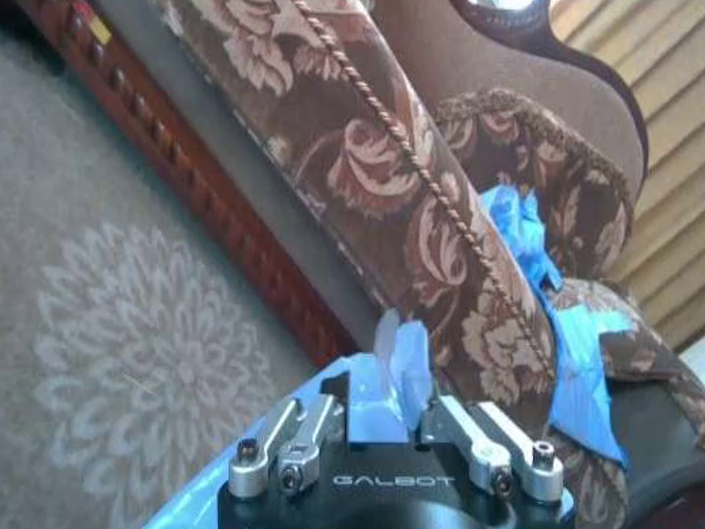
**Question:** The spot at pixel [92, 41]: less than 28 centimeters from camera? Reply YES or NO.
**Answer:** NO

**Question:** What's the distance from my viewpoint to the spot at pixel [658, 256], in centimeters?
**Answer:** Approximately 277.0 centimeters

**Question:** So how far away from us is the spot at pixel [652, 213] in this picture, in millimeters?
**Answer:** Approximately 2620 millimeters

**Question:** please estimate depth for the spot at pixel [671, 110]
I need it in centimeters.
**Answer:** Approximately 233.2 centimeters

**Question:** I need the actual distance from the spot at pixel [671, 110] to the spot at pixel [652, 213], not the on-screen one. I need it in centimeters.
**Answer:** Approximately 49.5 centimeters

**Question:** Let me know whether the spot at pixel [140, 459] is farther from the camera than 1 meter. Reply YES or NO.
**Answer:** NO

